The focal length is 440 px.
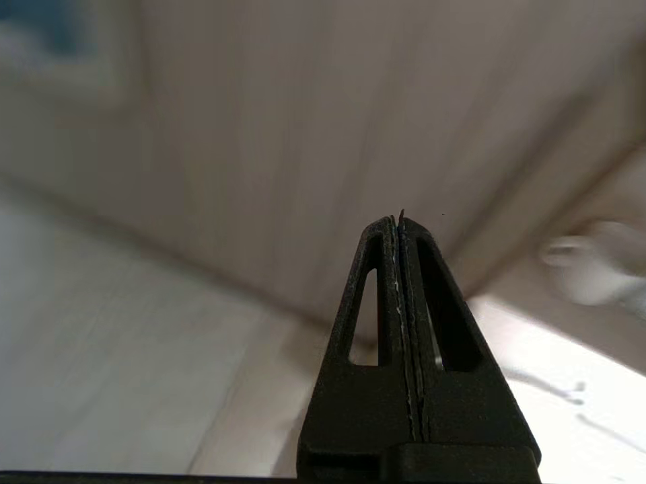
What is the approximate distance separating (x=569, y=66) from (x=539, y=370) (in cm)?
37.1

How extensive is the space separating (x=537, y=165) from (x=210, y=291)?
944mm

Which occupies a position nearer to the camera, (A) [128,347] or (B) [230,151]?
(B) [230,151]

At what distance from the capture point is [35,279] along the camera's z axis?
122.4 centimetres

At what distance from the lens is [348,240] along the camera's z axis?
882mm

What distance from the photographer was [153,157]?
0.912 metres

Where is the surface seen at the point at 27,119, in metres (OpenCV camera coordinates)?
(-0.622, -0.260, 0.977)

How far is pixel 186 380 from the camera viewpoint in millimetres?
1124

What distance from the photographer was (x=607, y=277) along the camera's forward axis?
544 millimetres

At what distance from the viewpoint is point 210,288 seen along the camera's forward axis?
4.157 feet

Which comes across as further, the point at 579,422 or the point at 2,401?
the point at 2,401

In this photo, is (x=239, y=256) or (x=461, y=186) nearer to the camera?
(x=461, y=186)

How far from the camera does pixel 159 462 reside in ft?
3.337

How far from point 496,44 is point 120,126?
700mm

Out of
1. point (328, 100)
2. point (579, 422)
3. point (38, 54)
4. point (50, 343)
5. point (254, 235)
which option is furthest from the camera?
point (50, 343)

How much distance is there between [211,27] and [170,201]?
469 millimetres

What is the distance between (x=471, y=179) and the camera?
655mm

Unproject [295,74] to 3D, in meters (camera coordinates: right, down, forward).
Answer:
(-0.038, -0.243, 0.643)

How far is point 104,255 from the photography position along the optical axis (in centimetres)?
127.4

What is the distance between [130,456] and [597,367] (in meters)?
0.983

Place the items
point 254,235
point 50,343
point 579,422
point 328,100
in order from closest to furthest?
point 579,422 → point 328,100 → point 254,235 → point 50,343

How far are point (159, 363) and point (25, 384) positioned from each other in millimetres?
295

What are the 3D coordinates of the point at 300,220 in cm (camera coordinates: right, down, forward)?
(-4.3, -4.3, 89.3)
